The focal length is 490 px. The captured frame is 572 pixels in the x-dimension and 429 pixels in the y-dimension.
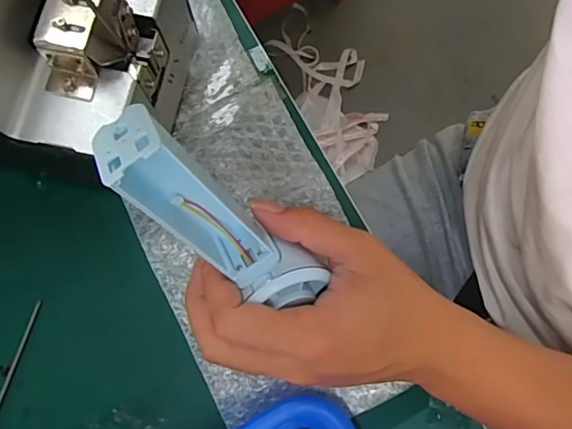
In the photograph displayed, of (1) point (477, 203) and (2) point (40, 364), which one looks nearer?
(2) point (40, 364)

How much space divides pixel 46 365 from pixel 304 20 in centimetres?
104.6

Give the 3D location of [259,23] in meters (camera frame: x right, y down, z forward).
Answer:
(-0.063, -0.449, 1.146)

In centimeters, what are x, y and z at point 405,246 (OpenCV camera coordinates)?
(11.5, 3.1, 46.7)

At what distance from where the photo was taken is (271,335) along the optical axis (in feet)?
0.74

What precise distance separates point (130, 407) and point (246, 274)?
126 mm

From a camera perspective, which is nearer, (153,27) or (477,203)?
(153,27)

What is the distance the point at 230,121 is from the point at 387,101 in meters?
0.85

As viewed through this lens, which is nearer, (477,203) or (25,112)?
(25,112)

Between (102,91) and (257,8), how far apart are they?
95.1 cm

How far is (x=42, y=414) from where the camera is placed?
0.970ft

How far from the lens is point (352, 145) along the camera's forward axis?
3.511 ft

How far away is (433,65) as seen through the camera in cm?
115.5

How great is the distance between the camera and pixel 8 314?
1.012ft

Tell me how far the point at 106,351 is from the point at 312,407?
0.441ft

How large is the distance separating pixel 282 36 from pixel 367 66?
21.6 cm

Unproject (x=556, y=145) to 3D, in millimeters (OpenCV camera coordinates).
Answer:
(153, -39, 276)

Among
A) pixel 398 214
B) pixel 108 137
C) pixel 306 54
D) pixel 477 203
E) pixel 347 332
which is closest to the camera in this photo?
pixel 108 137

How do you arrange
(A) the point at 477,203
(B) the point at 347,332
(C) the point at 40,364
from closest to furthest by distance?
(B) the point at 347,332 → (C) the point at 40,364 → (A) the point at 477,203

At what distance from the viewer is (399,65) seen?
3.751ft

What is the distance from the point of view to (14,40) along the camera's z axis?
25.1cm

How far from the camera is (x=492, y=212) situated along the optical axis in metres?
0.36

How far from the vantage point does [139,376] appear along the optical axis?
11.84 inches
